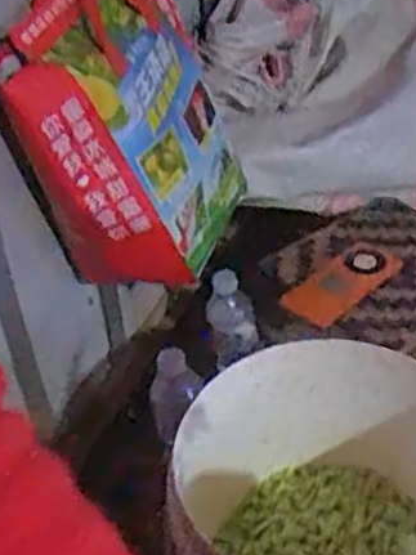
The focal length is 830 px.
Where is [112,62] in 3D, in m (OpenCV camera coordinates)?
(-0.091, -0.205, 0.792)

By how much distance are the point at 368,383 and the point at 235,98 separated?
0.455 m

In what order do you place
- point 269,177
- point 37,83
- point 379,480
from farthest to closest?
1. point 269,177
2. point 379,480
3. point 37,83

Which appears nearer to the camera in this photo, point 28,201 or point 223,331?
point 28,201

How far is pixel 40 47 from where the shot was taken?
75.5cm

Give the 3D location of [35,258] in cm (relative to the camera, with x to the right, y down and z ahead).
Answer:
(-18.3, -2.1, 89.5)

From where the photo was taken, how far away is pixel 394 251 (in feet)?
3.265

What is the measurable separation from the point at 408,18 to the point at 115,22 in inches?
19.12

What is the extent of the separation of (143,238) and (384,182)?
0.375 metres

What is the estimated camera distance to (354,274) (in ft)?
3.261

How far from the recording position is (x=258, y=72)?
108.3 cm

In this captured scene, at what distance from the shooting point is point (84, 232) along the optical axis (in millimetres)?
869

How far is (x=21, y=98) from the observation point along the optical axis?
0.736 meters

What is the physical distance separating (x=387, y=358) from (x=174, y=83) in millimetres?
356

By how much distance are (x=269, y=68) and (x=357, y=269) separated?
30.2 cm

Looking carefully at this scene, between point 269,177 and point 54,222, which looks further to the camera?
point 269,177

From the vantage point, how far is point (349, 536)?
805 mm

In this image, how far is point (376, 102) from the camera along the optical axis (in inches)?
42.93

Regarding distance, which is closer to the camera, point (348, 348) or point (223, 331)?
point (348, 348)

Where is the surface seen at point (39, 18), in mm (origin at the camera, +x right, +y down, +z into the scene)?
(-153, -235, 758)

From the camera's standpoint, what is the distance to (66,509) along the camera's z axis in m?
0.398

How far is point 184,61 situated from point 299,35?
0.862ft

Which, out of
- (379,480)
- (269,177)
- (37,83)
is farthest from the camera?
(269,177)
